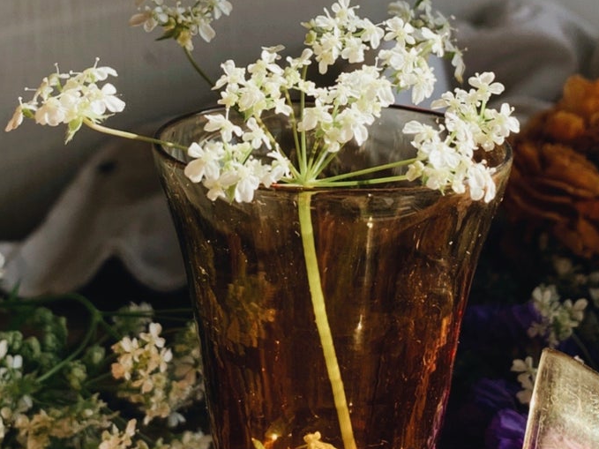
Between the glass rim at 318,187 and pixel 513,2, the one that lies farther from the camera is pixel 513,2.
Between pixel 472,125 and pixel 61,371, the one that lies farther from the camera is pixel 61,371.
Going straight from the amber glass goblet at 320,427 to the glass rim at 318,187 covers 5.7 cm.
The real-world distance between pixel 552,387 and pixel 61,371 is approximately 16.0 cm.
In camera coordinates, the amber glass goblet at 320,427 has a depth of 43.7 cm.
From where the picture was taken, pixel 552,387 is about 43.0 cm away.
